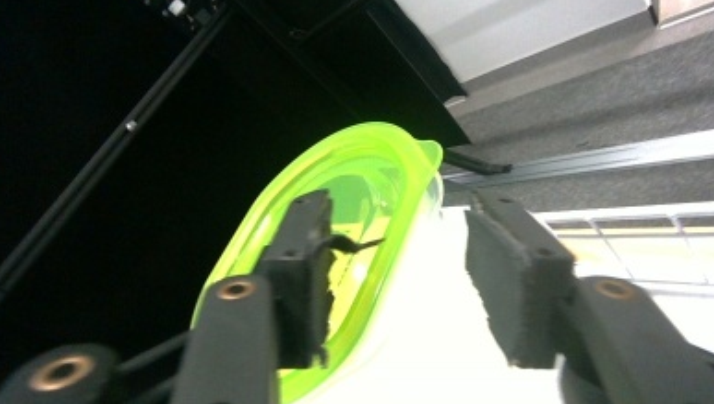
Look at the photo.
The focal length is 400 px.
### Camera distance of the surface at (571,41)? Measure in mm. Roughly is fine.
About 1583 mm

### I'd like the distance from the camera to the surface at (281,148). Measure in mm. Roughly is fine.
About 1414 mm

### Of the surface at (596,11) and the surface at (71,113), which sits deeper in the scene?
The surface at (596,11)

### In this picture, how far from the camera is the surface at (13,61)? Measure in mm. Roughly is fine.
About 979 mm

